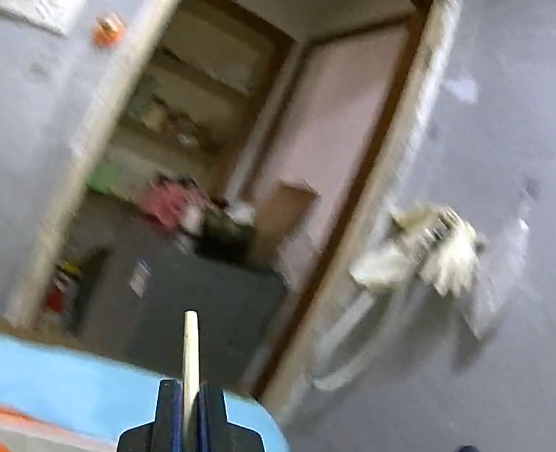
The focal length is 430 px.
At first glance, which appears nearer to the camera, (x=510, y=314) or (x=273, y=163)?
(x=510, y=314)

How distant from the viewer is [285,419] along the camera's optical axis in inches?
43.38

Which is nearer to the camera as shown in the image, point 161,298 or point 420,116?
point 420,116

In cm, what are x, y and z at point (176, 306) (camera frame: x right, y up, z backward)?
(-31.2, -24.9, -127.2)

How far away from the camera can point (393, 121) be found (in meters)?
1.173

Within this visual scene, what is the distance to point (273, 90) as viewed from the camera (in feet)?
7.355

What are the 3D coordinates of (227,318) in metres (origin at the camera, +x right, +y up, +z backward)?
(-0.165, -0.305, -1.377)

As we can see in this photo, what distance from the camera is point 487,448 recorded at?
71.6 centimetres

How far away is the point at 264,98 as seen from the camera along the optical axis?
224.2 centimetres

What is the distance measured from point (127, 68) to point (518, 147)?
3.058 ft

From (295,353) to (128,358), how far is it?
530mm

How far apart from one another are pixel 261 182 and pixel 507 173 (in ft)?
4.231

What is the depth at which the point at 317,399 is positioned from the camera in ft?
3.665

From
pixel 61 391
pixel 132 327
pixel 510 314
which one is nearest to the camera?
pixel 61 391

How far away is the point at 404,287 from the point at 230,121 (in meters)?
1.590

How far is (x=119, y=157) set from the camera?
79.90 inches

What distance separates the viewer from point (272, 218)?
5.537 ft
